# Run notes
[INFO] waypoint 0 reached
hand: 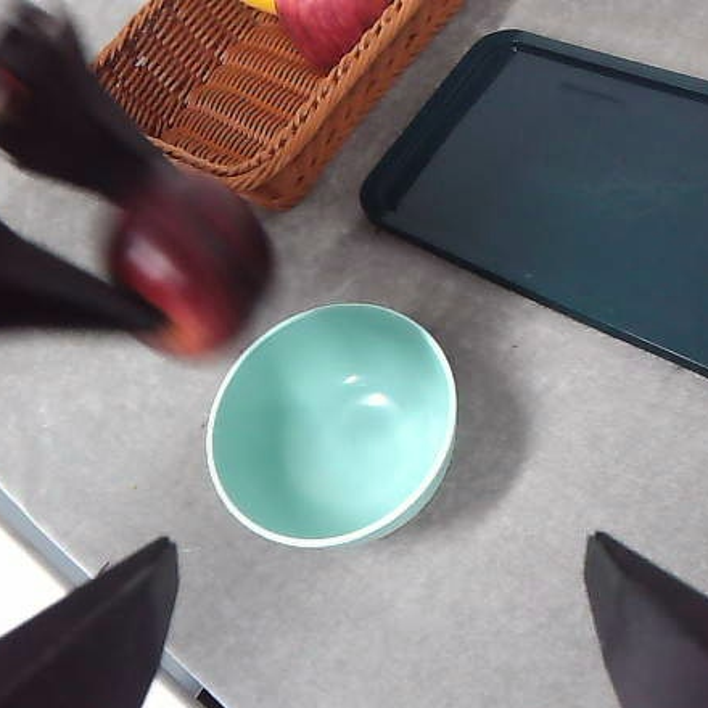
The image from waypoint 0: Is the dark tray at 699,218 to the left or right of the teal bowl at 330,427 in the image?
right
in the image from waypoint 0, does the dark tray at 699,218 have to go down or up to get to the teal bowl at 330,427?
down
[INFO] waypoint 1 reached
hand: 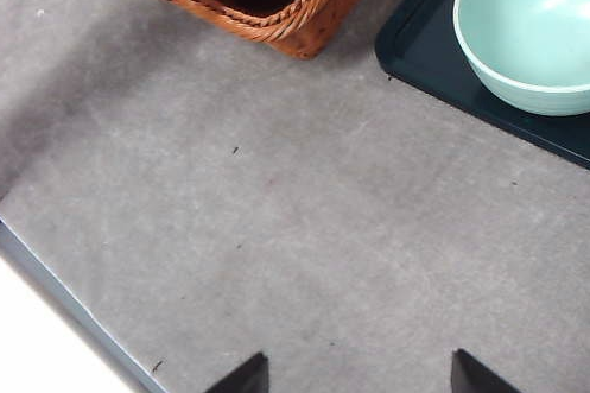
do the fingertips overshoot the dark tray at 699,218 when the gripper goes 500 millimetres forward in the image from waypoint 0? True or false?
true
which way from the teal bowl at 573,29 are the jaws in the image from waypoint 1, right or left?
left
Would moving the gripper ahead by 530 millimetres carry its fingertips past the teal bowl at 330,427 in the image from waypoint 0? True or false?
true
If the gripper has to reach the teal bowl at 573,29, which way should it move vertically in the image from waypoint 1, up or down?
up
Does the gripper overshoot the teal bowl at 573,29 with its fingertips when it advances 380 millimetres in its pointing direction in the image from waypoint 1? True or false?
true
